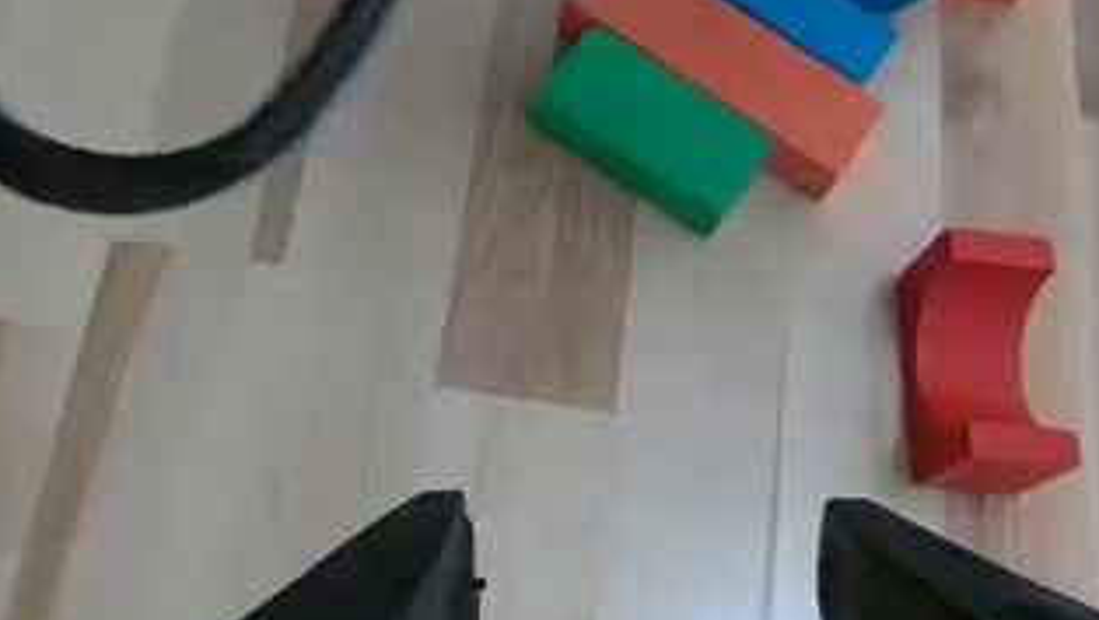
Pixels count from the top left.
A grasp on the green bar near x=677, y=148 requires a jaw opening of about 32 mm.
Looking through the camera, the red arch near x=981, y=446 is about 265 mm away.
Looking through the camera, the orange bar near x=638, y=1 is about 316 mm away.
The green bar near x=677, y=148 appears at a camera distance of 302 mm.
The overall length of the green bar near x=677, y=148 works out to 59 mm.
